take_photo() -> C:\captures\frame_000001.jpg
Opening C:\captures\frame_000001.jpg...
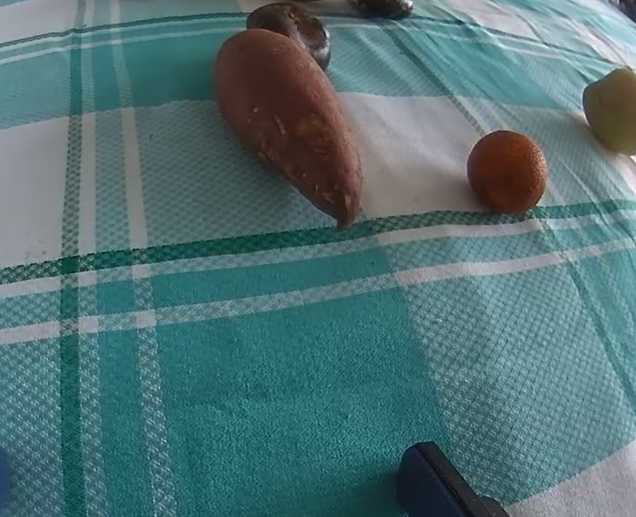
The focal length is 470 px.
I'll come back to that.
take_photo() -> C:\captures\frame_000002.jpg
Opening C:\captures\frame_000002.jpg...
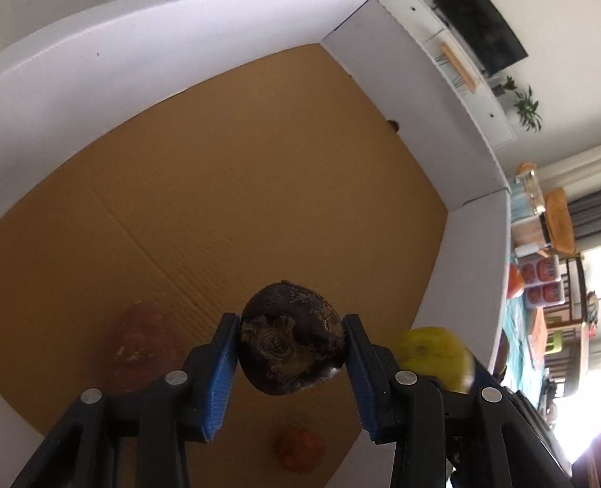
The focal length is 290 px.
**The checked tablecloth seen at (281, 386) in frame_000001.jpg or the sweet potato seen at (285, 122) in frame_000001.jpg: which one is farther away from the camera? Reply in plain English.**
Of the checked tablecloth seen at (281, 386) in frame_000001.jpg and the sweet potato seen at (285, 122) in frame_000001.jpg, the more distant from the viewpoint is the sweet potato.

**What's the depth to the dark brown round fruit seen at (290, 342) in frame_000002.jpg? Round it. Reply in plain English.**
The depth of the dark brown round fruit seen at (290, 342) in frame_000002.jpg is 9 cm.

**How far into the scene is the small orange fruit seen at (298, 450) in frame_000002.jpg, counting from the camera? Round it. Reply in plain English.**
The distance from the camera to the small orange fruit seen at (298, 450) in frame_000002.jpg is 15 cm.

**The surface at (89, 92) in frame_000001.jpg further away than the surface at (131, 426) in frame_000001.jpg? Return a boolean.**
true

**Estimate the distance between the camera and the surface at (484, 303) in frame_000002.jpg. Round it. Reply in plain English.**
The range from the camera to the surface at (484, 303) in frame_000002.jpg is 22 cm.

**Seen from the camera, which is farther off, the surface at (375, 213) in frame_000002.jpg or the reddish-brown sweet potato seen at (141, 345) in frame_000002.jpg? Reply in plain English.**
Out of the surface at (375, 213) in frame_000002.jpg and the reddish-brown sweet potato seen at (141, 345) in frame_000002.jpg, the one further from the camera is the surface at (375, 213) in frame_000002.jpg.

